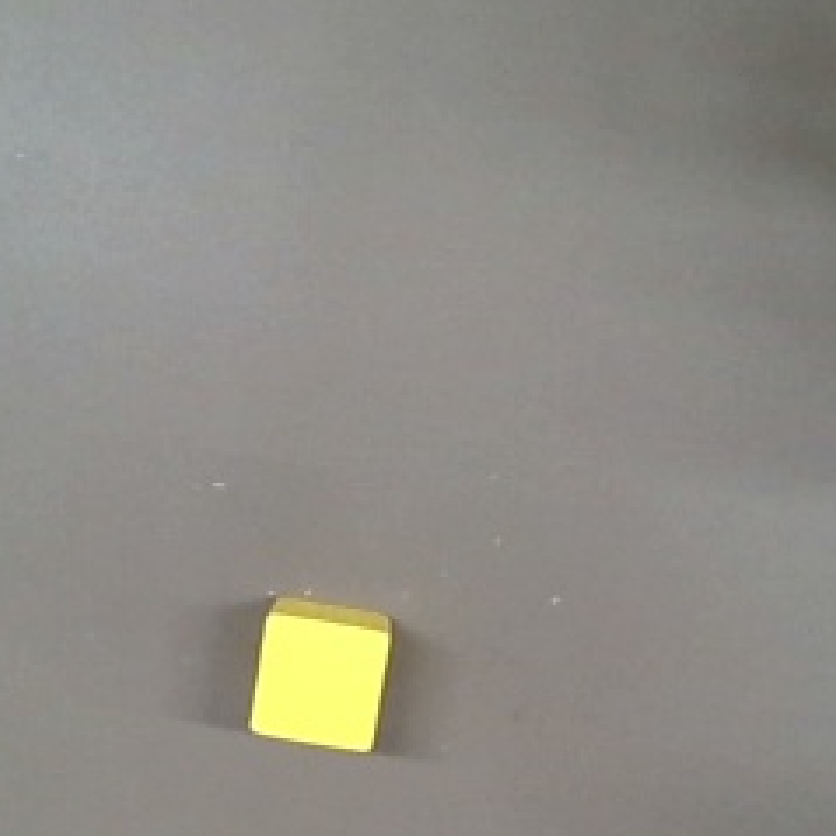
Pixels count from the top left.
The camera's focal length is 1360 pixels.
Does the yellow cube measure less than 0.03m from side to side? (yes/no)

No.

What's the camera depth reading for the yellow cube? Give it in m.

0.535m.

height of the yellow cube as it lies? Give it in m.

0.050m.

